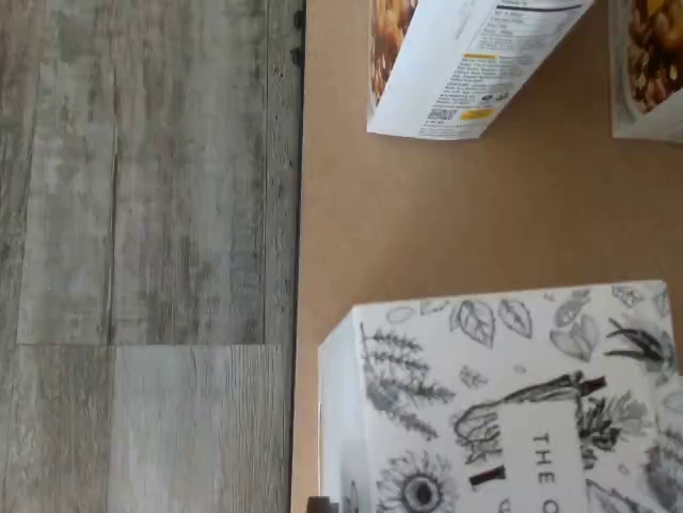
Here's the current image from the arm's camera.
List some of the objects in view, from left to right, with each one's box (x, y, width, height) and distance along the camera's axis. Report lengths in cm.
1. white food box: [319, 281, 364, 232], 12.2 cm
2. white food box: [367, 0, 226, 140], 24.9 cm
3. white food box: [609, 0, 74, 142], 30.2 cm

